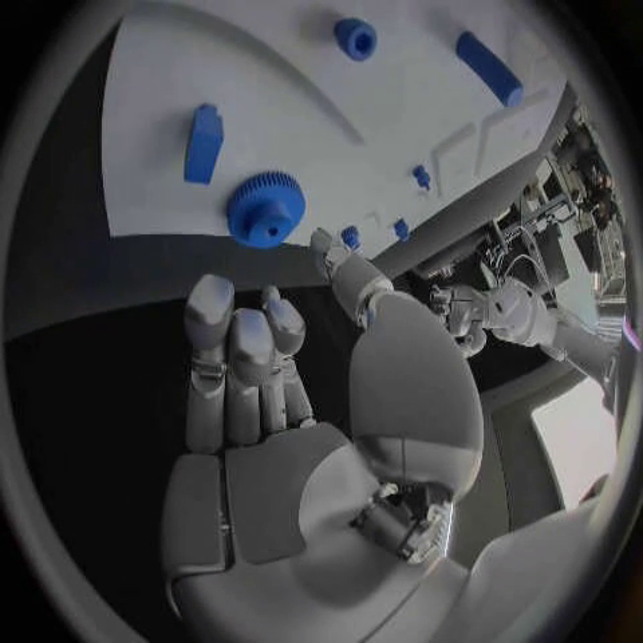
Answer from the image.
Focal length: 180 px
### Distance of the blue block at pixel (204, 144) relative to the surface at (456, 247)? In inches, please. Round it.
61

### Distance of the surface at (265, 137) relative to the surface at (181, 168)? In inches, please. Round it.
2

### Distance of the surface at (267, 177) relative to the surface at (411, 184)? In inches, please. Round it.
6

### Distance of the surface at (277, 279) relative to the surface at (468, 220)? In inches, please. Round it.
21

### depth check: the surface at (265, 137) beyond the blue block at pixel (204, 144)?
Yes

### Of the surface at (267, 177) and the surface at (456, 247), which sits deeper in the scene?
surface at (456, 247)

